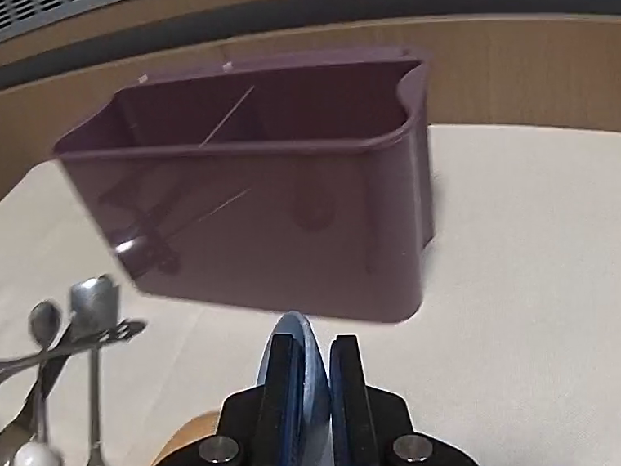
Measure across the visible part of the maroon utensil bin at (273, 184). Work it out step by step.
True size ≈ 13.0 cm
Opposite edges: (238, 61), (248, 305)
Size in pixels = √((248 - 238)² + (305 - 61)²) = 244 px
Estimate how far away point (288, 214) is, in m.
0.209
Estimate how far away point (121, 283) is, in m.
0.307
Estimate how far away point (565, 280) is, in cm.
23.6
